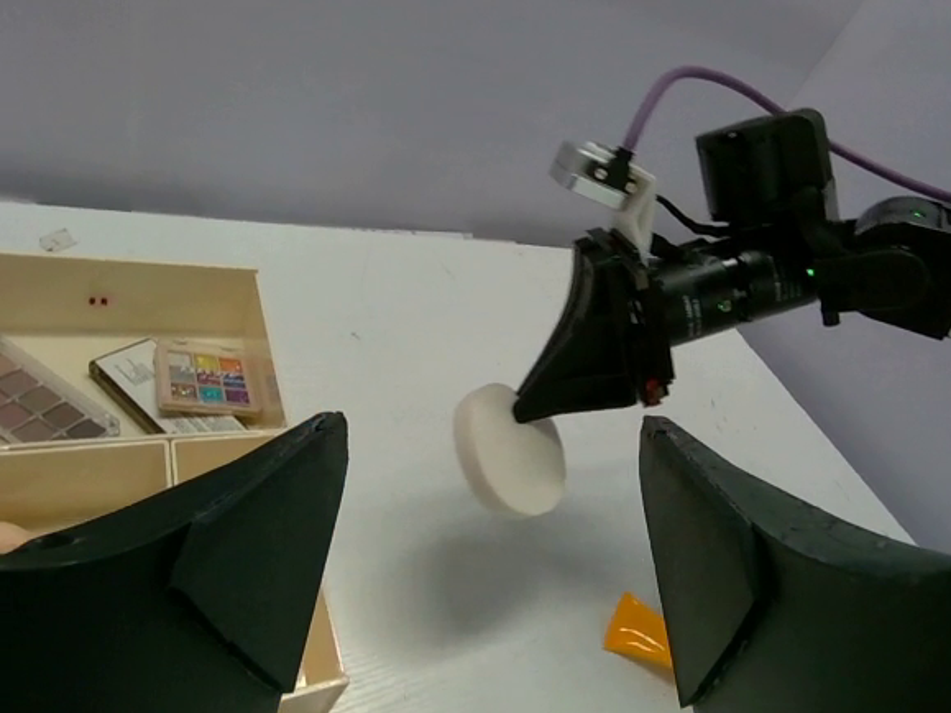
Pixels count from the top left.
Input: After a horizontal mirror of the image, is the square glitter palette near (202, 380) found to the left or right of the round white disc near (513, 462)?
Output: right
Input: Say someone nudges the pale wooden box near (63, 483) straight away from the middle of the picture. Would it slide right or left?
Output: left
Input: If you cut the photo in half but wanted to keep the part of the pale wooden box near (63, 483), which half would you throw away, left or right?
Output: right
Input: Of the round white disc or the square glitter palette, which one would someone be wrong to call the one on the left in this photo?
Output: the round white disc
